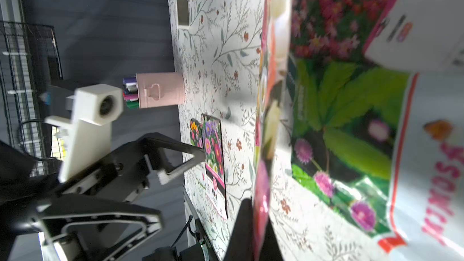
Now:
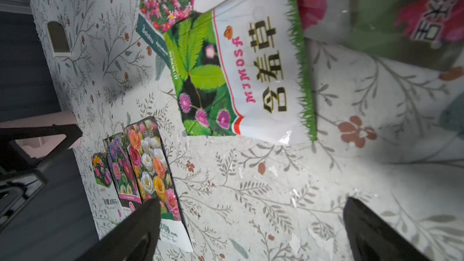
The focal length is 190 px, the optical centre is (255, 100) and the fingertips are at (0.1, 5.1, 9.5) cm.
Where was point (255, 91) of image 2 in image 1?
[453, 235]
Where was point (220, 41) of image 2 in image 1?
[409, 131]
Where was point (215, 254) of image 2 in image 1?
out of view
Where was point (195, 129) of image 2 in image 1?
[306, 182]
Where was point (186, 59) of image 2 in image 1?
[326, 111]
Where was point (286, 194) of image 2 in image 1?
out of view
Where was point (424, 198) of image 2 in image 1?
out of view
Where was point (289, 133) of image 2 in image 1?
out of view
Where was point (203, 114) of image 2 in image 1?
[328, 183]
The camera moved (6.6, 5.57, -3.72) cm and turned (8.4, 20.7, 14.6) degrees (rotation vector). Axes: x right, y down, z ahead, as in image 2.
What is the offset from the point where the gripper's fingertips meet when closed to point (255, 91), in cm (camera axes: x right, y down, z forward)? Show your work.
In image 1: (453, 235)
Lens distortion: small
Without the rotation = (453, 235) rotated by (-8.4, -20.7, -14.6) degrees = (378, 198)
Parallax in x = 378 - 255 = 123 px
Pixels from centre = 378 - 255 = 123 px
Depth = (focal length × move right - pixels from centre × move ahead) / parallax = (190 × 6.6 - 123 × (-3.72)) / 123 = (1254 - (-457.56)) / 123 = 1711.56 / 123 = 13.9 cm
Right of the camera = (x - centre x) × depth / focal length = (255 - 255) × 13.9 / 190 = 0.0 cm
Down from the camera = (y - centre y) × depth / focal length = (91 - 100) × 13.9 / 190 = -0.7 cm
From the fingertips = (right, down, depth) - fingertips = (0.0, -0.7, 13.9) - (0.1, 5.1, 9.5) = (-0.1, -5.8, 4.4) cm
Between the fingers? no
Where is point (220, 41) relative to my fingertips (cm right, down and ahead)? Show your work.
In image 1: (409, 131)
Lens distortion: small
Without the rotation = (409, 131) rotated by (-8.4, -20.7, -14.6) degrees = (325, 126)
Parallax in x = 325 - 220 = 105 px
Pixels from centre = 325 - 255 = 70 px
Depth = (focal length × move right - pixels from centre × move ahead) / parallax = (190 × 6.6 - 70 × (-3.72)) / 105 = (1254 - (-260.4)) / 105 = 1514.4 / 105 = 14.4 cm
Right of the camera ≈ -2.6 cm
Down from the camera ≈ -4.2 cm
From the fingertips = (right, down, depth) - fingertips = (-2.6, -4.2, 14.4) - (0.1, 5.1, 9.5) = (-2.7, -9.3, 4.9) cm
Between the fingers? no
